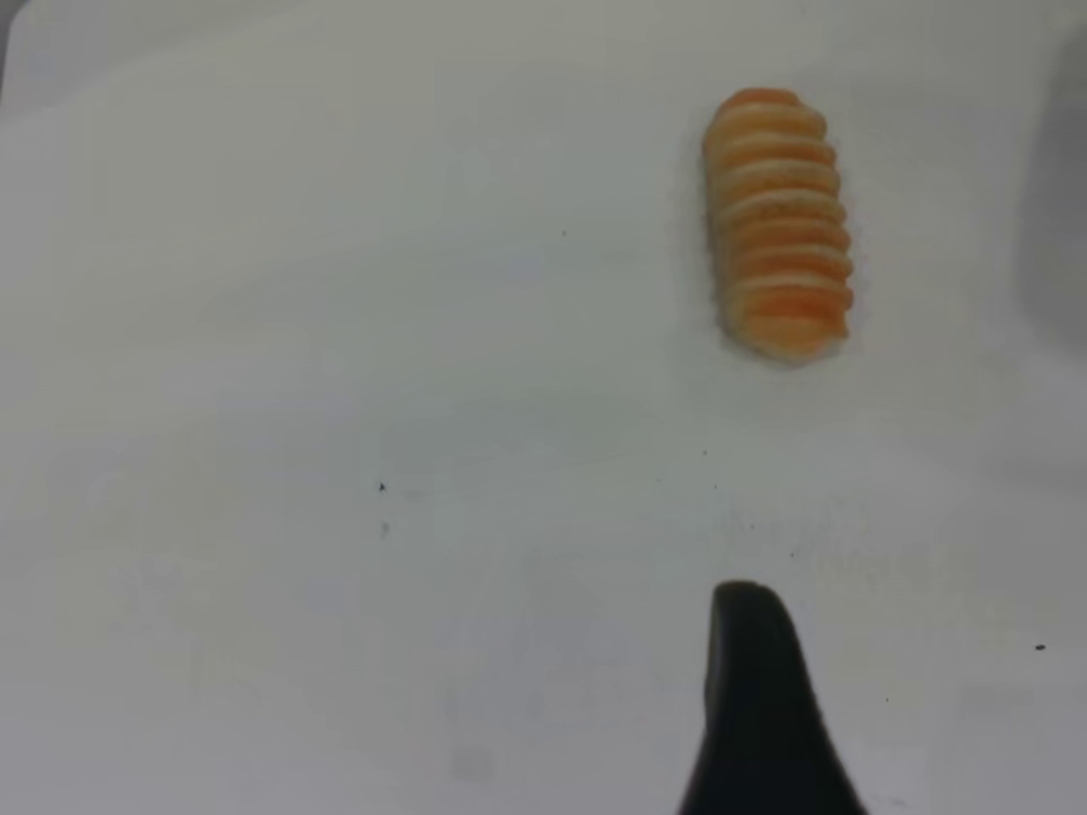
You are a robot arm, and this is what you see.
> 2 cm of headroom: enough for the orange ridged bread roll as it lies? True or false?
False
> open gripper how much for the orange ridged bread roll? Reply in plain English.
The orange ridged bread roll measures 6.2 cm across.
